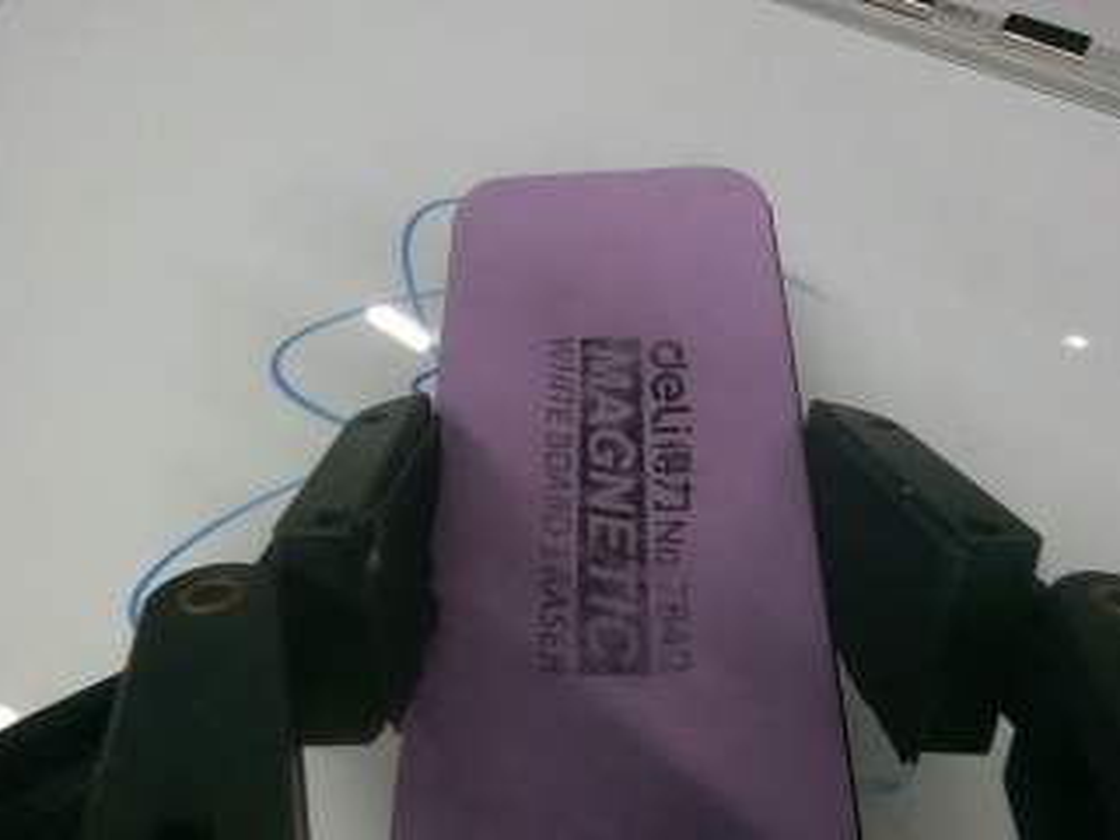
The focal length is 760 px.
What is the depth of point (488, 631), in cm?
8.1
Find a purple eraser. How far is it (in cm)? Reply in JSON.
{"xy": [628, 708], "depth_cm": 7.7}
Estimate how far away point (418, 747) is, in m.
0.077
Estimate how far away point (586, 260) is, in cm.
9.9
